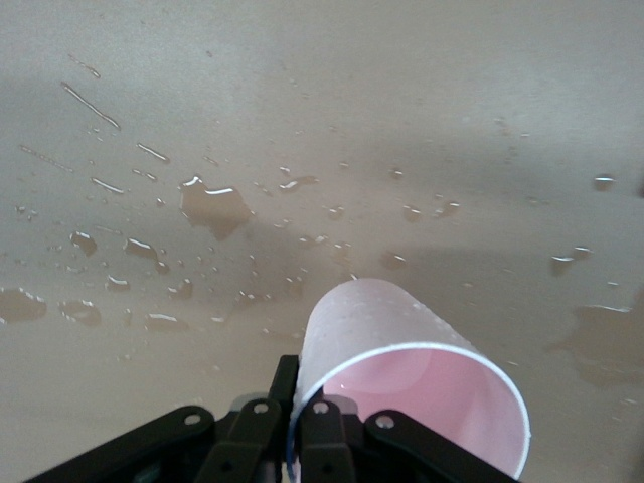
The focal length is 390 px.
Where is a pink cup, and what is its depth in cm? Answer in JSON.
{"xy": [378, 349], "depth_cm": 12.4}
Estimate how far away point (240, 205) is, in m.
0.279
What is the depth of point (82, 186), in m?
0.278
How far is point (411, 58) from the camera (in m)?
0.244
